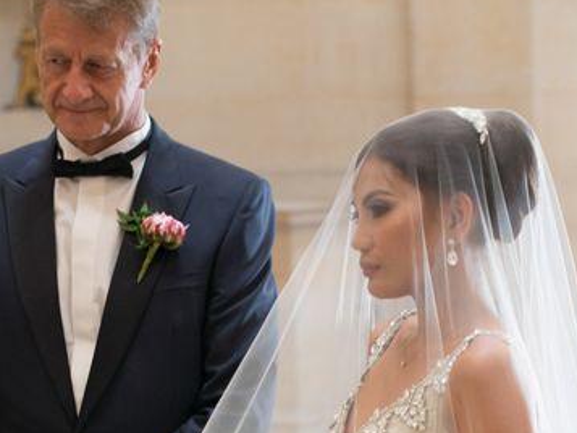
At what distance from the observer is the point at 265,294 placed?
311cm

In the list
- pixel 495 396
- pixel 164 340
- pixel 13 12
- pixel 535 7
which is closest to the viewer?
pixel 495 396

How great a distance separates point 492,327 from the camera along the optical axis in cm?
264

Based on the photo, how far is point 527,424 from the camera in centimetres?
250

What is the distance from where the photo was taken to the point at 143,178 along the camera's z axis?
10.2ft

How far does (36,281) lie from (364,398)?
652mm

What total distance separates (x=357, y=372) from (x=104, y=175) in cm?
60

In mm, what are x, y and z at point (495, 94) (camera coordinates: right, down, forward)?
(1103, -651, 9146)

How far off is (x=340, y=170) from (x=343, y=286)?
703 centimetres

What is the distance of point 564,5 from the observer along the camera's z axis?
9037 millimetres

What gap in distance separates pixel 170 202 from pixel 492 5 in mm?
6259

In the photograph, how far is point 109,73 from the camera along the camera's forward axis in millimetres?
2928

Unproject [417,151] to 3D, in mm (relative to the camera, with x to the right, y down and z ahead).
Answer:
(199, -101, 2643)

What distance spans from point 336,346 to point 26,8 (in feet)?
27.9

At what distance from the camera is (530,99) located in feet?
29.6

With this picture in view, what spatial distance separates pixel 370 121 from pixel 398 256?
7.21 m

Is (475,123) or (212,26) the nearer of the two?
(475,123)

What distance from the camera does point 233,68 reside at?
10.2 meters

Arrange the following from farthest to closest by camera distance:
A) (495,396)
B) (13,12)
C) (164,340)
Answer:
(13,12) > (164,340) > (495,396)

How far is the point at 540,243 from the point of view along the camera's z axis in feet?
9.48

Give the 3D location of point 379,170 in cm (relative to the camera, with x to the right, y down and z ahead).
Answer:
(14, -7, 263)

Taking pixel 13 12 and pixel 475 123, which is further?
pixel 13 12
